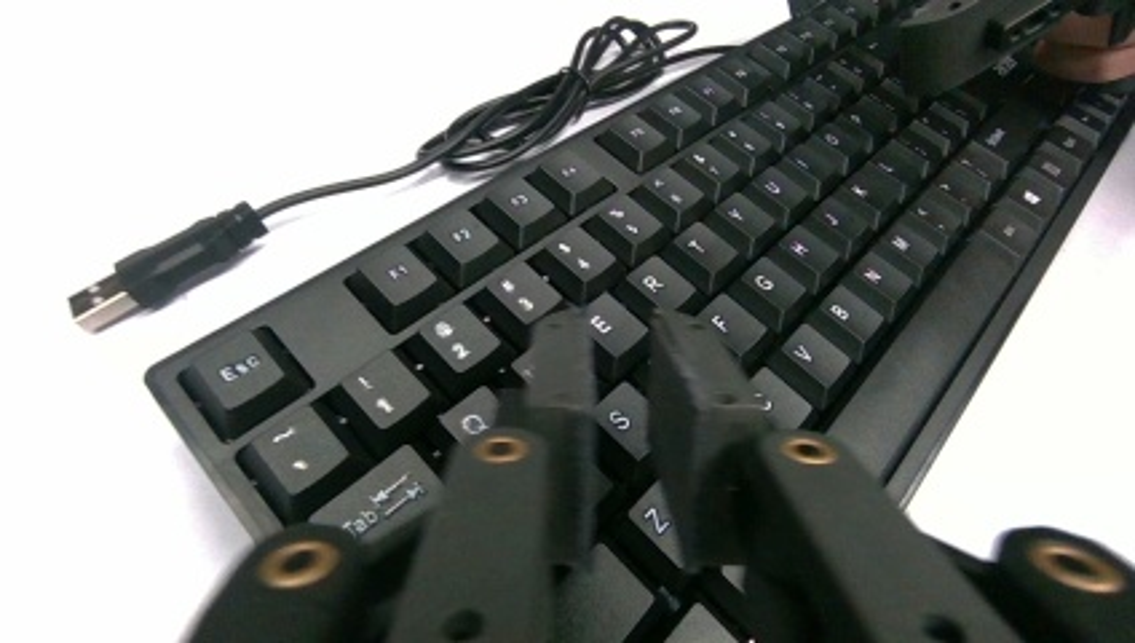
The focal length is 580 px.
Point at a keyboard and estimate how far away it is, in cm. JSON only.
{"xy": [793, 204], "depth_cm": 17.0}
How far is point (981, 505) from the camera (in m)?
0.14
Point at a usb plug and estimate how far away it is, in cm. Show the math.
Pixel: (164, 269)
Edges: (156, 245), (178, 291)
Apparent size = √((178 − 156)² + (291 − 245)²) = 51 px
Actual size ≈ 1.2 cm
Depth = focal length × actual size / apparent size = 580 × 1.2 / 51 = 13.6 cm
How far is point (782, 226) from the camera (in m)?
0.17
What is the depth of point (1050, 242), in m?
0.19
